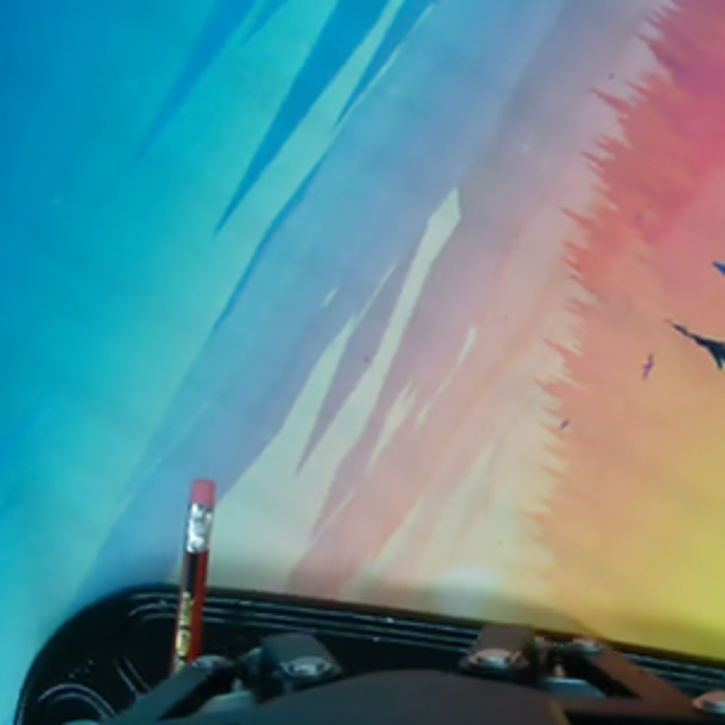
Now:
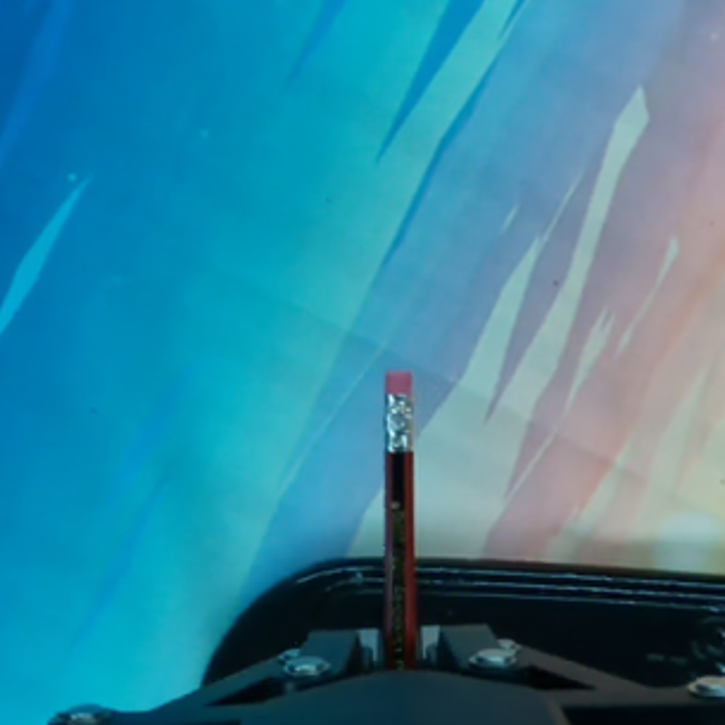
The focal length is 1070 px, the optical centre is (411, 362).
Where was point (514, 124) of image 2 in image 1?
[338, 213]
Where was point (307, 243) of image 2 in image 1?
[145, 307]
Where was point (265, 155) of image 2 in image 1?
[110, 225]
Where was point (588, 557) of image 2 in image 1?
[377, 598]
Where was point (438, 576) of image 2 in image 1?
[231, 607]
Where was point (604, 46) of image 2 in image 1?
[425, 148]
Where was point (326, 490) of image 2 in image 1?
[151, 524]
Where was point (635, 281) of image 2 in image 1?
[438, 362]
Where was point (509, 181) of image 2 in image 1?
[331, 265]
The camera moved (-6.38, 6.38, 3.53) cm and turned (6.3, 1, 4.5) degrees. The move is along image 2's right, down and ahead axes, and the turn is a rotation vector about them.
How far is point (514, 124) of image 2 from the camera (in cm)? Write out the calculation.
Same point in image 1: (338, 213)
Lens distortion: small
With the camera's turn undone = (338, 213) rotated by (-6.3, -1, -4.5) degrees = (313, 338)
Shift in y = 338 - 124 = 214 px
Pixels from centre = 338 - 362 = -24 px
Depth = (focal length × move down - pixels from centre × move ahead) / shift = (1070 × 6.38 - (-24) × 3.53) / 214 = (6826.6 - (-84.72)) / 214 = 6911.32 / 214 = 32.3 cm
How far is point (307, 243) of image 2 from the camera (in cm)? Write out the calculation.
Same point in image 1: (145, 307)
Lens distortion: small
With the camera's turn undone = (145, 307) rotated by (-6.3, -1, -4.5) degrees = (126, 447)
Shift in y = 447 - 243 = 204 px
Pixels from centre = 447 - 362 = 85 px
Depth = (focal length × move down - pixels from centre × move ahead) / shift = (1070 × 6.38 - 85 × 3.53) / 204 = (6826.6 - 300.05) / 204 = 6526.55 / 204 = 32.0 cm
